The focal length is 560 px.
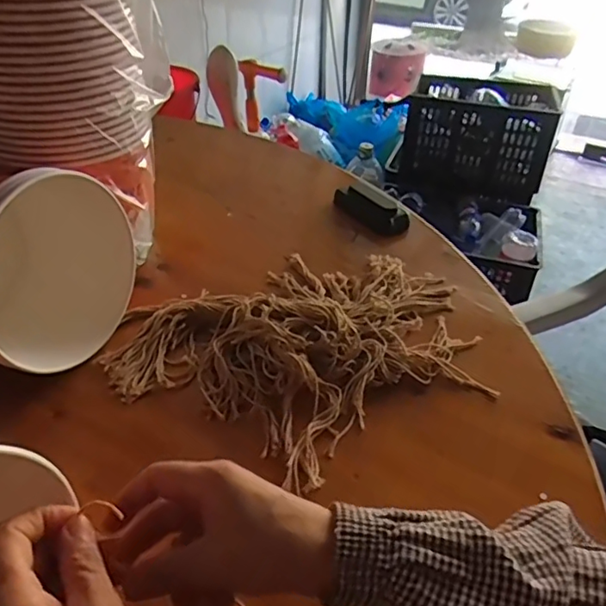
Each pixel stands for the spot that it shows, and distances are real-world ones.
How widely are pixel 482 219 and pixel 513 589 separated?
58.64 inches

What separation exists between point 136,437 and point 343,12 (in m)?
2.500

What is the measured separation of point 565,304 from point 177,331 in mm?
603

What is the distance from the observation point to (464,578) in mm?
282

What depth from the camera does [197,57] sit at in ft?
6.715

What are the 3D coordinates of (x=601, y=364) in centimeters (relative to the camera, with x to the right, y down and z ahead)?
(84.3, 17.4, 158.9)

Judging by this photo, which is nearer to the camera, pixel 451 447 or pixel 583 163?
pixel 451 447

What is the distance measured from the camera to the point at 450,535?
0.967 feet

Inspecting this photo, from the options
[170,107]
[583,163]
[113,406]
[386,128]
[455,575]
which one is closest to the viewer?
[455,575]

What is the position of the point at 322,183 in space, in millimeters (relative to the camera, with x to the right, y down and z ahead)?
(26, -162, 764)

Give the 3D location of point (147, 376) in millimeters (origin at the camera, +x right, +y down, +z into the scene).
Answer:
(-133, 63, 481)

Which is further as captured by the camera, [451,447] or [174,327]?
[174,327]

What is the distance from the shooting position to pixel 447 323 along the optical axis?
1.809ft

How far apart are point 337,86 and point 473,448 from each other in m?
2.526

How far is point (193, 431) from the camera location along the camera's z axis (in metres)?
0.442

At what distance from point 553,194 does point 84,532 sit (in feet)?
8.272

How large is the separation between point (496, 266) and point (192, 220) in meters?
1.035

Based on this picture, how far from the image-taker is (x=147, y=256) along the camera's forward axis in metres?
0.621

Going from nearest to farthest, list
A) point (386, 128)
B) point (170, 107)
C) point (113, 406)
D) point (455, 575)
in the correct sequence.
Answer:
point (455, 575) < point (113, 406) < point (170, 107) < point (386, 128)

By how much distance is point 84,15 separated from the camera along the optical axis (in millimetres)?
443

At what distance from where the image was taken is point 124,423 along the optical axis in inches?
17.66

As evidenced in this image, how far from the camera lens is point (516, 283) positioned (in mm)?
1530

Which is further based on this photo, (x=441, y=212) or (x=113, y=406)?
(x=441, y=212)
